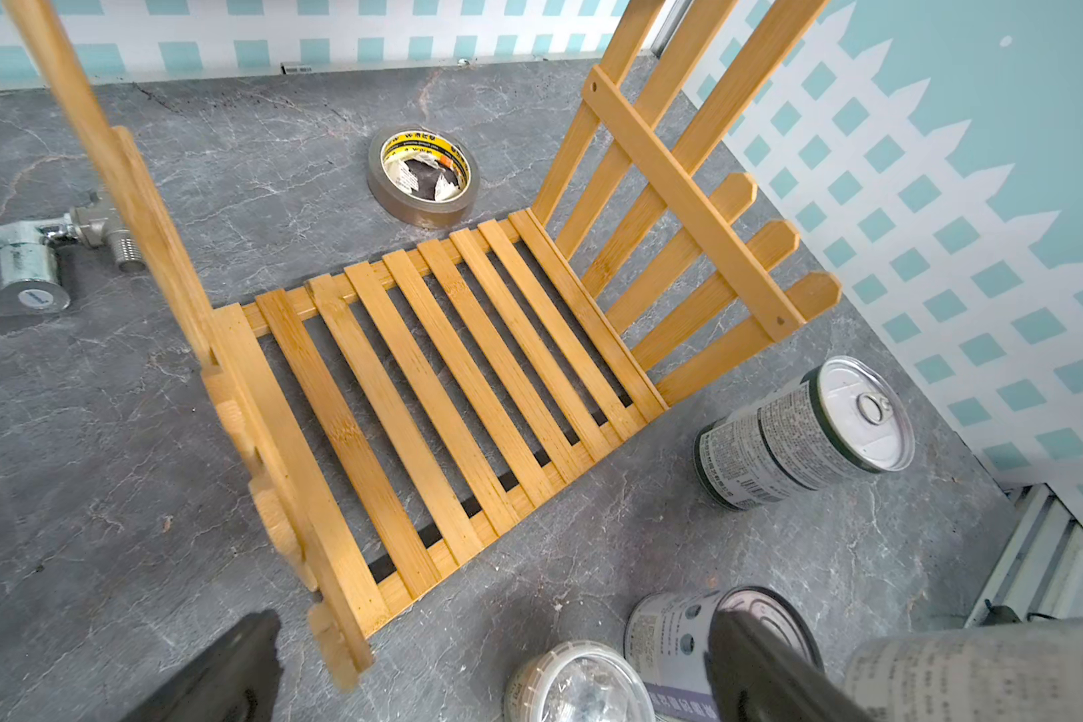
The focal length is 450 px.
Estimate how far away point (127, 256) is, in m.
0.29
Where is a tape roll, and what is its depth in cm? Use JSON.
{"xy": [425, 176], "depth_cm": 41.0}
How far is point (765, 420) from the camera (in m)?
0.32
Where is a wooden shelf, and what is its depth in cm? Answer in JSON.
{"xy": [470, 384], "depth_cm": 32.4}
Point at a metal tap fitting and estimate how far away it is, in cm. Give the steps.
Position in the image: (15, 263)
Edge pixels: (23, 220), (38, 314)
Span in the image = sqrt((38 - 23)**2 + (314 - 220)**2) = 95 px
Physical span ~ 5.5 cm
Distance = focal length * physical span / span in the image = 450 * 5.5 / 95 = 26.1 cm
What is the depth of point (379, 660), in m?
0.25
